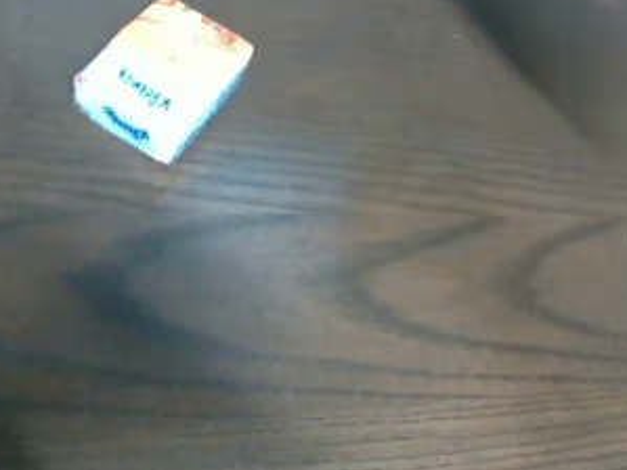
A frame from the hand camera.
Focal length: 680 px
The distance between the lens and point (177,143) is 31.2 cm.
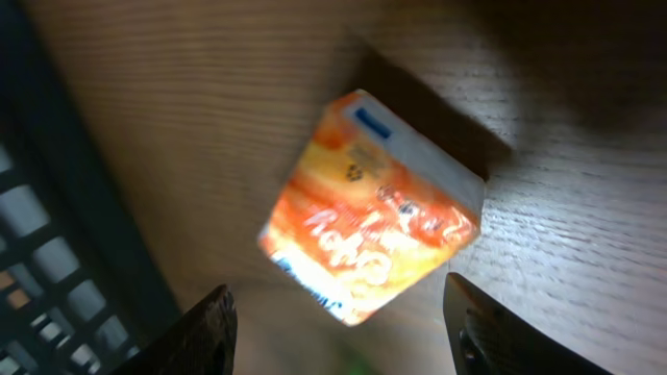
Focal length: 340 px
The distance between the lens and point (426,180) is 8.9 cm.
